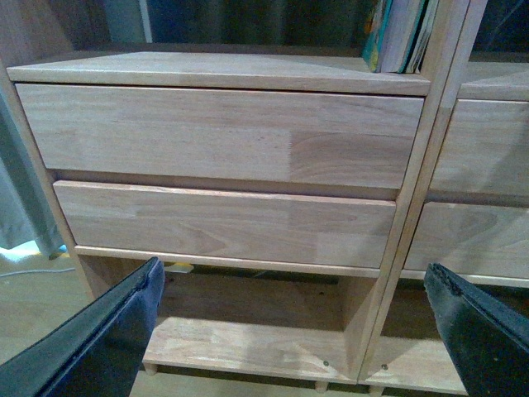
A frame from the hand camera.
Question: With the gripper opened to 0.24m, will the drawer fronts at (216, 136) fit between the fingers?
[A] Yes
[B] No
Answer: A

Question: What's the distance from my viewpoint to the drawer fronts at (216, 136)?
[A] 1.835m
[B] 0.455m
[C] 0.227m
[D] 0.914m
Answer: B

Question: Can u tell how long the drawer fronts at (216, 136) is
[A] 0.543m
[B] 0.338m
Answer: A

